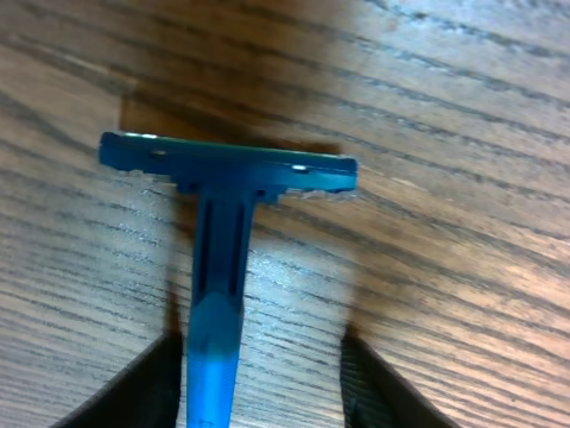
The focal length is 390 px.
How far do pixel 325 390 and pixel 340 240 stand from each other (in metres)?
0.048

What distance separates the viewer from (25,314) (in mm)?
89

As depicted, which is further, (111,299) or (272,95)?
(111,299)

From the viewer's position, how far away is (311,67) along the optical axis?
0.064m

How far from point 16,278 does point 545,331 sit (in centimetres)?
12.5

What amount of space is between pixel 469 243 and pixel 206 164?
56mm

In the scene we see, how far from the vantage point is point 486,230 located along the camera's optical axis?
3.17 inches

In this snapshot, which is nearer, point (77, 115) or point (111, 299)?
point (77, 115)

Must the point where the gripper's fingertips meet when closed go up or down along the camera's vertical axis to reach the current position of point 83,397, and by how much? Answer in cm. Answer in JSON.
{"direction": "down", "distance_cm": 1.8}

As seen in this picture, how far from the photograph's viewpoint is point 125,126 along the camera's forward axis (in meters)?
0.068

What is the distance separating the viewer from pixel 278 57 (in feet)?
0.207

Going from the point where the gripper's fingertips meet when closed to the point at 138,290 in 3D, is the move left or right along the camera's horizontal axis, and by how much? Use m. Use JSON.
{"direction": "left", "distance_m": 0.027}

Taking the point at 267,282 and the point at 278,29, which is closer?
the point at 278,29

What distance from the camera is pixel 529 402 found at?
10.8 centimetres

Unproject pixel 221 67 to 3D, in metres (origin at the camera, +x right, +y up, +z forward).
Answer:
(-0.011, 0.024, 0.064)

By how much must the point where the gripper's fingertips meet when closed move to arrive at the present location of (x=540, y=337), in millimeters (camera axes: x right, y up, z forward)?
(68, 4, 1)

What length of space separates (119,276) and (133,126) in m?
0.035

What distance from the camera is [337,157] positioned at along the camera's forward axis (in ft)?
0.227

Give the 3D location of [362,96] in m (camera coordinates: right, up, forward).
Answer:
(0.013, 0.020, 0.067)

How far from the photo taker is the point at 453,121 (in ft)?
0.227

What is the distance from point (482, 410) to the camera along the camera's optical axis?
10.9 centimetres

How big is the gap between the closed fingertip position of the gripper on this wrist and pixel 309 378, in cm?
1.7

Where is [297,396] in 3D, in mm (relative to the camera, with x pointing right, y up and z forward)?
(3, -50, 105)

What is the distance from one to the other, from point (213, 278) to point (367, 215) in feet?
0.109

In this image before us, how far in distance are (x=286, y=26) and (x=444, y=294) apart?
65 millimetres
